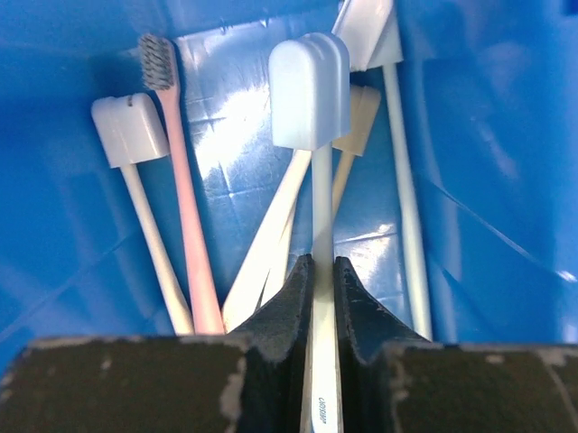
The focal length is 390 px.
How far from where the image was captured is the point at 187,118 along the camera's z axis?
17.1 centimetres

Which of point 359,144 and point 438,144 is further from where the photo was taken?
point 359,144

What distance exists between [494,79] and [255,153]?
108mm

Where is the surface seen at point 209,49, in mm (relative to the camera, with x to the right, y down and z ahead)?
(-32, -68, 162)

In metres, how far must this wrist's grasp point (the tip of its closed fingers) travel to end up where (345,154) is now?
0.05

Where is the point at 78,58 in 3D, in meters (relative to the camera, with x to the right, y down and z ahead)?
(-0.078, -0.059, 0.154)

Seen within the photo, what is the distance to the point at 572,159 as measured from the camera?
6.5cm

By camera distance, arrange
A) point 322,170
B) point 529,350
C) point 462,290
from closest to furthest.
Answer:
point 529,350 → point 322,170 → point 462,290

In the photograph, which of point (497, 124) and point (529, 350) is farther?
point (497, 124)

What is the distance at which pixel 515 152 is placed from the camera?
81 millimetres

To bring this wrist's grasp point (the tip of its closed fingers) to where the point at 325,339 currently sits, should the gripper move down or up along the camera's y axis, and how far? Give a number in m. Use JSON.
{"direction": "down", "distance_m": 0.024}

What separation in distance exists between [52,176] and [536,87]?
0.14 m

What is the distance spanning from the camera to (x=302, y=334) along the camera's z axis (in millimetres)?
80

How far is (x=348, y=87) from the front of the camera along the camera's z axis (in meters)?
0.11

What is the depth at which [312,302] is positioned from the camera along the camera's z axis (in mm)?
104

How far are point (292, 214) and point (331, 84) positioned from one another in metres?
0.08

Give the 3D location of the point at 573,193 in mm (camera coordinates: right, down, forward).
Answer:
(53, -4, 67)

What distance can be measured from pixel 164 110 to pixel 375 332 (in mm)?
129

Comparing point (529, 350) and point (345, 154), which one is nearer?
point (529, 350)

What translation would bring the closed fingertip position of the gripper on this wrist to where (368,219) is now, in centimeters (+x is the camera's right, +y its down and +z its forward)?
(2.3, -1.8, 3.0)

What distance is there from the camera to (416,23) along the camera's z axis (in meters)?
0.13

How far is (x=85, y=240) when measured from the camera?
0.487ft

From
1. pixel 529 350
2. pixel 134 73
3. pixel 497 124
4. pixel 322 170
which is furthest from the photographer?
pixel 134 73

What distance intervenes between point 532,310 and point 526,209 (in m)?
0.03

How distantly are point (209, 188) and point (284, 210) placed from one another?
0.04 meters

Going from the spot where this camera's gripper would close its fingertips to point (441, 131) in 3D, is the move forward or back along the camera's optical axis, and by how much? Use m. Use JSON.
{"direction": "back", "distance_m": 0.020}

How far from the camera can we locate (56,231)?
13.6 cm
